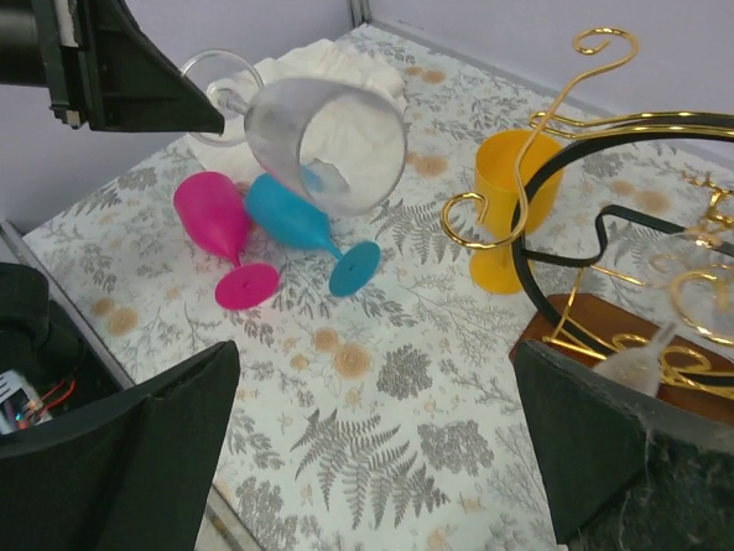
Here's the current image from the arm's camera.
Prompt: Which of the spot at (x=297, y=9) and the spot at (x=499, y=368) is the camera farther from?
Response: The spot at (x=297, y=9)

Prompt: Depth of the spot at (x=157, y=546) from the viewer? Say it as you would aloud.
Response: Ninety-five millimetres

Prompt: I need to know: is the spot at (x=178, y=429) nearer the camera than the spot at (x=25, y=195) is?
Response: Yes

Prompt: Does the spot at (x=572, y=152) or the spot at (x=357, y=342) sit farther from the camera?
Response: The spot at (x=357, y=342)

